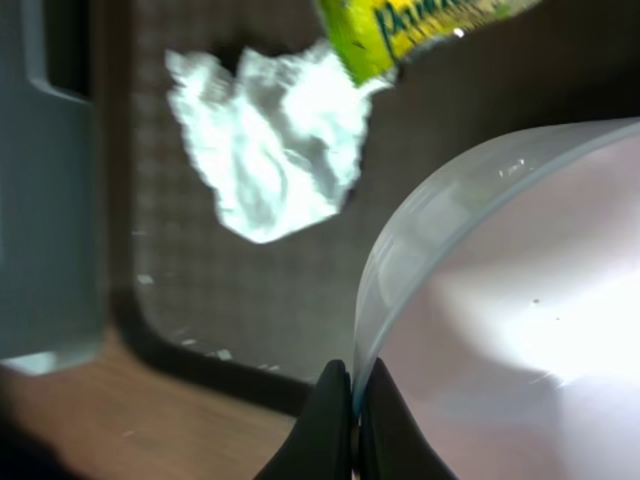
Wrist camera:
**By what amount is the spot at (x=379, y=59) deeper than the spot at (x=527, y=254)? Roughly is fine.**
3 cm

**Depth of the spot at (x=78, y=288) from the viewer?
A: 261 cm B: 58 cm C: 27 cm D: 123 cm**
C

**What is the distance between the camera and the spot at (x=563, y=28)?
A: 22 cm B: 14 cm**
B

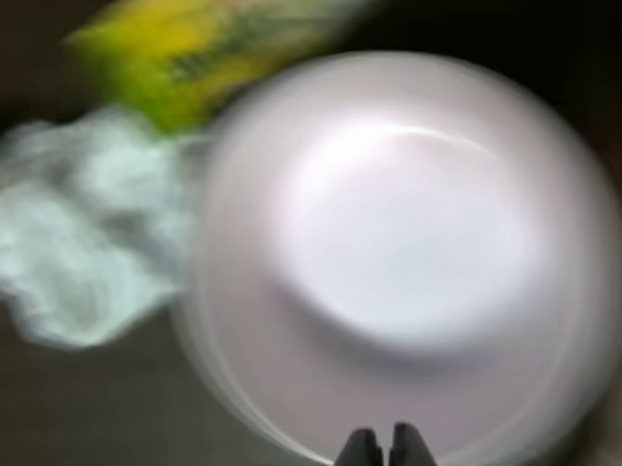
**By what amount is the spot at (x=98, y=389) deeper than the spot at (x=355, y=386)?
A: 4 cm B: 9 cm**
A

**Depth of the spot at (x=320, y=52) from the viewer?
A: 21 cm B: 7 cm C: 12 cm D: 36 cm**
A

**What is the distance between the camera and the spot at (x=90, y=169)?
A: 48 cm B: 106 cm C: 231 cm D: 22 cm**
D

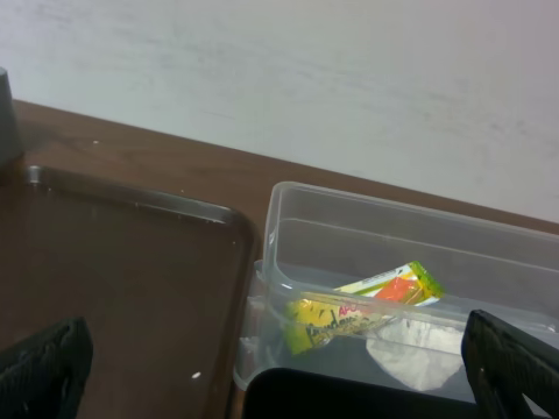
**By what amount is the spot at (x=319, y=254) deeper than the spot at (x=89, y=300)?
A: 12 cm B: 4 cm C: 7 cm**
C

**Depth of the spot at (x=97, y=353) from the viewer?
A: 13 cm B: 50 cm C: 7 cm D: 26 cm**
D

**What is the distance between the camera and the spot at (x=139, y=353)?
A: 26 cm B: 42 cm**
A

